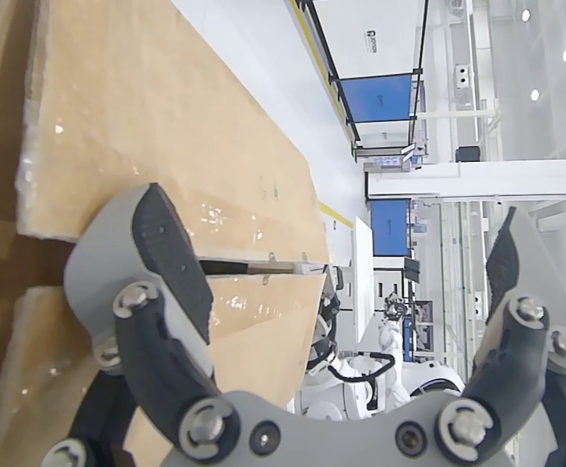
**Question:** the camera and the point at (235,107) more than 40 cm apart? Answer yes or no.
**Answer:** No

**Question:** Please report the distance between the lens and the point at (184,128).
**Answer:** Around 15.4 cm

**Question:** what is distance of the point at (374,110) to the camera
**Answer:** Around 465.1 cm

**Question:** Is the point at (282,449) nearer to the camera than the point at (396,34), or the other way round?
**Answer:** The point at (282,449)

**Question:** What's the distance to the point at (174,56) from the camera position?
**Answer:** Around 15.3 cm

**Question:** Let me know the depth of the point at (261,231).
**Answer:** Around 22.5 cm

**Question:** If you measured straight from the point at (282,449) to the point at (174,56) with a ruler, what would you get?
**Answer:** Around 15.4 cm

